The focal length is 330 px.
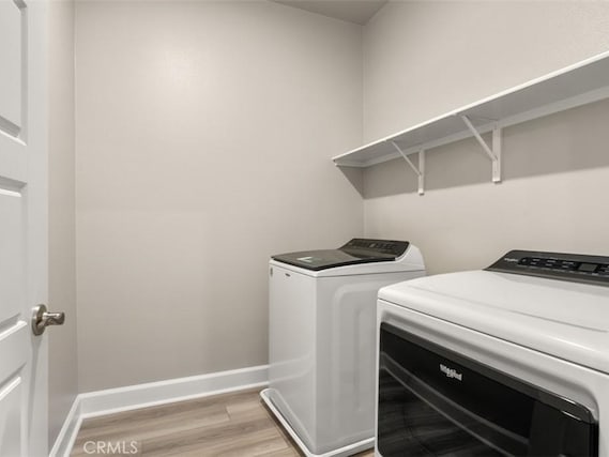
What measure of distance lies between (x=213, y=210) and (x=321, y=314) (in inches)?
40.7

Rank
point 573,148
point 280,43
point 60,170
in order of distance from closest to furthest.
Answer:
point 573,148, point 60,170, point 280,43

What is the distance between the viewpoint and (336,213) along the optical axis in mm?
2438

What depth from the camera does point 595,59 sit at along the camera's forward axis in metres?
0.91

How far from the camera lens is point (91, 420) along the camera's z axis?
183 cm

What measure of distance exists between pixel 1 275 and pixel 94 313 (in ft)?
4.68

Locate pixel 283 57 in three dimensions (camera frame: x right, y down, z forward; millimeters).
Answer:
(-146, -1174, 2282)

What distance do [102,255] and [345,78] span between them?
6.57ft

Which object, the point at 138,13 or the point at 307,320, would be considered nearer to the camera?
the point at 307,320

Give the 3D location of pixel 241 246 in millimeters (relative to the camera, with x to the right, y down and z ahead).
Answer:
(-411, 119, 2176)

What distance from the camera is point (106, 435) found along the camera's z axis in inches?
66.8

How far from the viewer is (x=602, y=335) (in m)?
0.59

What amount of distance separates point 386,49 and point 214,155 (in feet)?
4.48

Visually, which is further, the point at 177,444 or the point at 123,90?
the point at 123,90

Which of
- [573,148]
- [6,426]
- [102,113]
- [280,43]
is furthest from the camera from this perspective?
[280,43]

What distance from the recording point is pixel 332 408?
4.92 ft

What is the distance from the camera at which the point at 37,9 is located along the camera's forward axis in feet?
2.67

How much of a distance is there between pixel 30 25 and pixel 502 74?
1686 millimetres

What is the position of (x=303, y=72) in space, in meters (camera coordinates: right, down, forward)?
(-0.01, -1.10, 2.34)

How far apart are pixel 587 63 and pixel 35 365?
1637 mm

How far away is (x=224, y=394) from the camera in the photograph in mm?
2094

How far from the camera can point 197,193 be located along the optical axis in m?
2.08

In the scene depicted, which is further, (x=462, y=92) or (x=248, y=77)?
(x=248, y=77)
